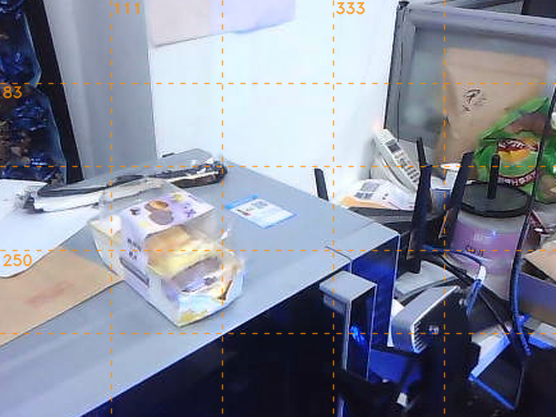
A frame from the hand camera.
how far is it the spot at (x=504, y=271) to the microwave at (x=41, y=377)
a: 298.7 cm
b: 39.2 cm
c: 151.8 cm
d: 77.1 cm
d: 77.1 cm
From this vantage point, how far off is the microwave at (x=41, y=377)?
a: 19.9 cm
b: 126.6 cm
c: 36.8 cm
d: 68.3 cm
c: 36.8 cm
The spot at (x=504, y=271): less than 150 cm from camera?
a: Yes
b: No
a: Yes
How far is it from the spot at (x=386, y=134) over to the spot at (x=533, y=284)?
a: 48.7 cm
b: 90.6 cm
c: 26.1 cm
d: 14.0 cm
a: 48.7 cm
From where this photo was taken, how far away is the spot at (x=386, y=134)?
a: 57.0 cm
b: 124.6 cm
b: 124.6 cm
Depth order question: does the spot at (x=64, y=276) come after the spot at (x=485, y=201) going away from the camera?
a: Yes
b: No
b: No
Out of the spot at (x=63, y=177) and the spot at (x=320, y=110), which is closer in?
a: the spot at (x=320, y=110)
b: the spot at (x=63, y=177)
b: the spot at (x=63, y=177)
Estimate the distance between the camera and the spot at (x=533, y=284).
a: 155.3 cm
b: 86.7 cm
b: 86.7 cm
